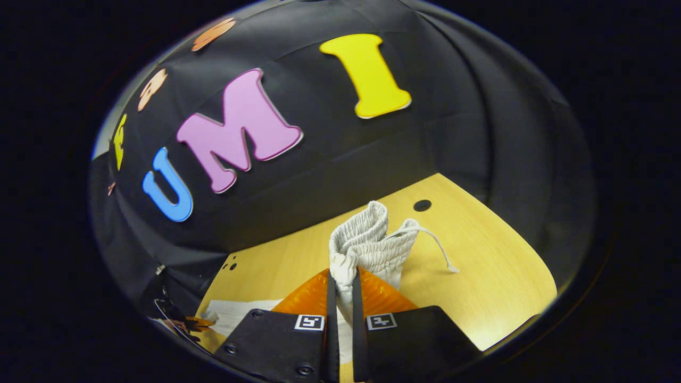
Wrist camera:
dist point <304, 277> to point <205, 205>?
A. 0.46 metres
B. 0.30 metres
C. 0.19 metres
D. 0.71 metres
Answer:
A.
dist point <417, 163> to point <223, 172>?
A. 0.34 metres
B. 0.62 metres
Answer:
B.
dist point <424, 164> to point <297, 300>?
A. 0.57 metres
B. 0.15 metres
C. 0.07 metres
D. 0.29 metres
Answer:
A.
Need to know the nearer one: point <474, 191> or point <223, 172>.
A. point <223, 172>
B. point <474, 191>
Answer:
A.
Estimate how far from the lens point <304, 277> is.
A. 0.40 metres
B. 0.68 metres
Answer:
A.
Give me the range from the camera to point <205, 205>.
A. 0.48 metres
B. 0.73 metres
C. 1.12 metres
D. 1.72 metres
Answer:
A.
